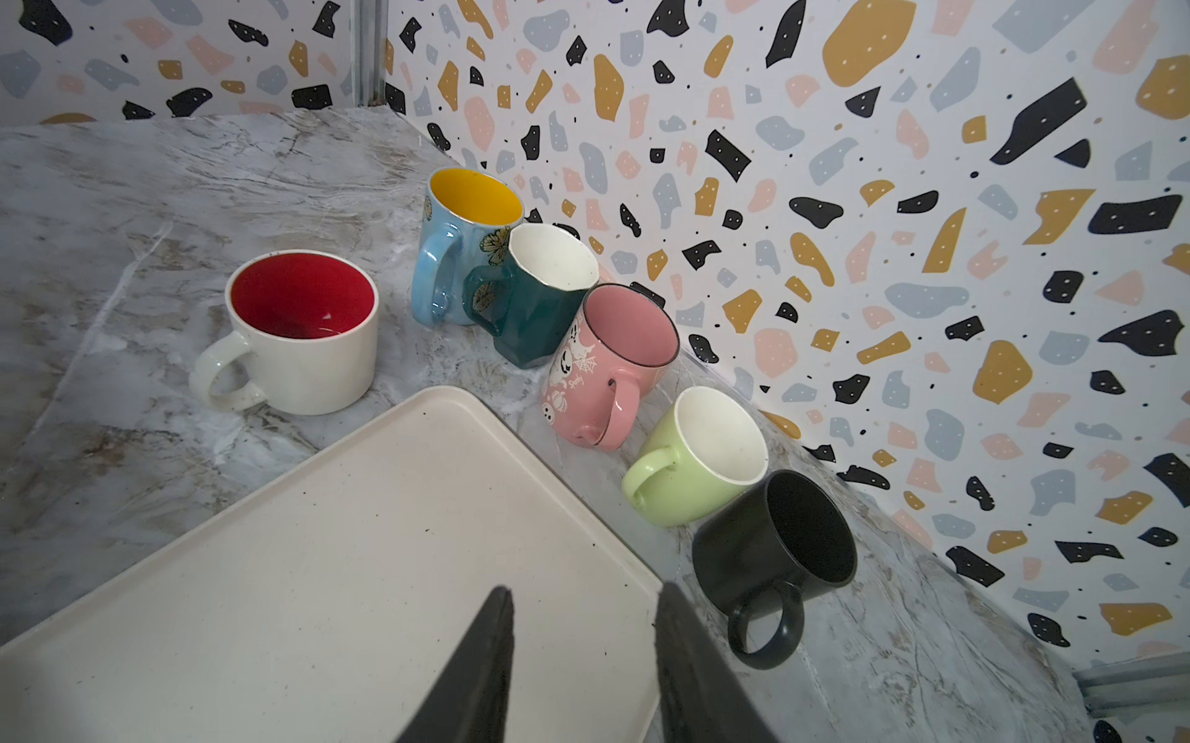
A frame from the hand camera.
Question: False or true: from the camera, it is false that the red mug @ 584,375 is right of the black mug @ 775,548?
A. false
B. true
Answer: B

Question: When shrinking the frame from the left edge only, which survives the crop longest, the red mug @ 584,375 or the black mug @ 775,548?
A. the black mug
B. the red mug
Answer: A

